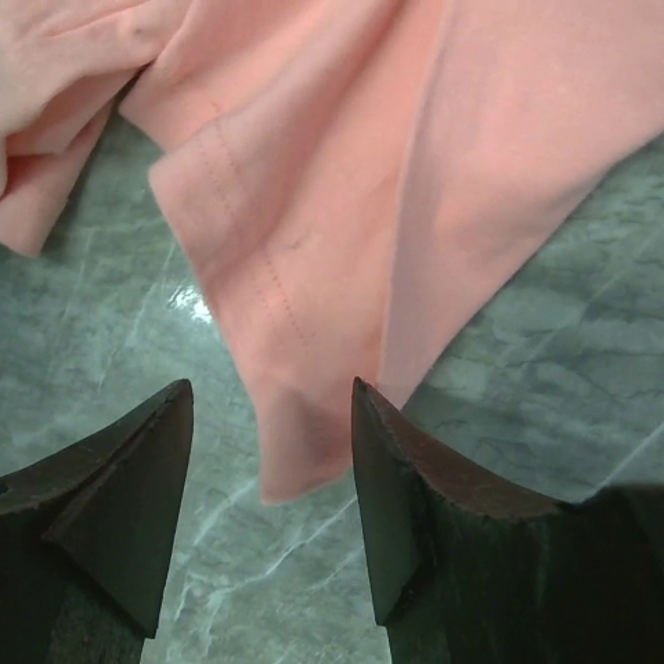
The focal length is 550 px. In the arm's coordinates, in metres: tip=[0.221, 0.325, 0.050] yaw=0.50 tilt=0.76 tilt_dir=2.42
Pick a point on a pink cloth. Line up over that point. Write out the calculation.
Pink cloth: pixel (371, 159)
Going straight down, the gripper lands at: (304, 369)
Error right in the image ≈ 0.020 m
Error up in the image ≈ 0.066 m
Image right, in the arm's axes = (cos(yaw), sin(yaw)) = (cos(0.50), sin(0.50)) = (0.878, 0.479)
Image up, in the arm's axes = (-sin(yaw), cos(yaw)) = (-0.479, 0.878)
Move = error right × image right + error up × image up = 0.020 × (0.878, 0.479) + 0.066 × (-0.479, 0.878) = (-0.014, 0.068) m
New position = tip + move = (0.221, 0.325) + (-0.014, 0.068) = (0.207, 0.393) m
Distance to move = √((-0.014)² + 0.068²) = 0.069 m
Lined up before the move (within 0.02 m)? 0.069 ≥ 0.02, so no
